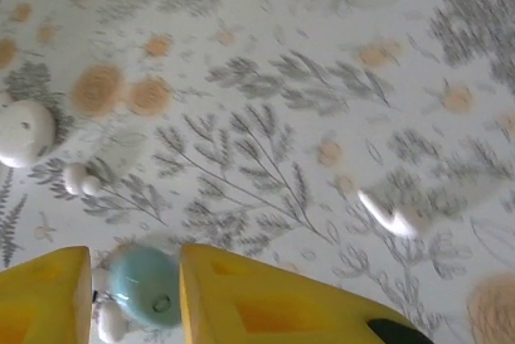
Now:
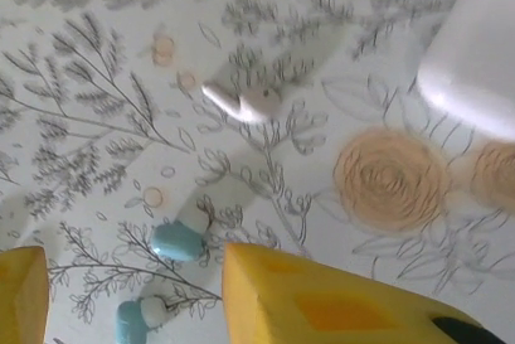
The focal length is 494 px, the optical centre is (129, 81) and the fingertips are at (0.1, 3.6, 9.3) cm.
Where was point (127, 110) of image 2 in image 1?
[284, 192]
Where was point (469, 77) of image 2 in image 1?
out of view
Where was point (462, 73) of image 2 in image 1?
out of view
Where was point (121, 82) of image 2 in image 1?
[284, 168]
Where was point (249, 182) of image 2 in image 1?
[385, 286]
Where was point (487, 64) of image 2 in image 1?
out of view
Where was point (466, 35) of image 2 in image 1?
out of view
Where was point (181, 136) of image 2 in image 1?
[329, 228]
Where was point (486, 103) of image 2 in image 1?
out of view
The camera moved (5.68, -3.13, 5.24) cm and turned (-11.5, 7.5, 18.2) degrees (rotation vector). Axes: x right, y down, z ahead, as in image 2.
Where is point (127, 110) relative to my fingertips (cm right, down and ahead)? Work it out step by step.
Match in image 1: (284, 192)
Lens distortion: small
Without the rotation = (284, 192) rotated by (11.5, -7.5, -18.2) degrees = (225, 49)
Shift in x = 225 - 127 = 98 px
Pixels from centre = 225 - 129 = 96 px
Depth = (focal length × move right - pixels from centre × move ahead) / shift = (494 × 5.68 - 96 × 5.24) / 98 = (2805.92 - 503.04) / 98 = 2302.88 / 98 = 23.5 cm
Right of the camera = (x - centre x) × depth / focal length = (127 - 129) × 23.5 / 494 = -0.1 cm
Down from the camera = (y - centre y) × depth / focal length = (110 - 81) × 23.5 / 494 = 1.4 cm
Offset = (right, down, depth) - fingertips = (-0.1, 1.4, 23.5) - (0.1, 3.6, 9.3) = (-0.2, -2.2, 14.2) cm
Between the fingers? no
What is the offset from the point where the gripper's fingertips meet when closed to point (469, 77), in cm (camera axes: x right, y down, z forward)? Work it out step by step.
Match in image 1: out of view, so can't triangulate
Depth ≈ 16.4 cm
Right of the camera = (x - centre x) × depth / focal length = (469 - 129) × 16.4 / 494 = 11.3 cm
Down from the camera = (y - centre y) × depth / focal length = (77 - 81) × 16.4 / 494 = -0.1 cm
Offset = (right, down, depth) - fingertips = (11.3, -0.1, 16.4) - (0.1, 3.6, 9.3) = (11.2, -3.7, 7.1) cm
Between the fingers? no
